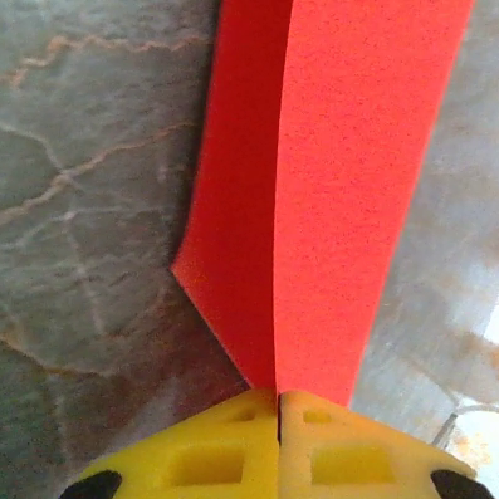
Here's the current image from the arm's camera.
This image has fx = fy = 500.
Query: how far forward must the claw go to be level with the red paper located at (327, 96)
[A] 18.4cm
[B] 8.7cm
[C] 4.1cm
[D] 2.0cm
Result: C
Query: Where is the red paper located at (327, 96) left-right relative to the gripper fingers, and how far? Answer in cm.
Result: right: 0.8cm
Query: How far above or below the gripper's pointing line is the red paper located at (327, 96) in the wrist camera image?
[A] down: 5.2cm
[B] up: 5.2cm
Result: B
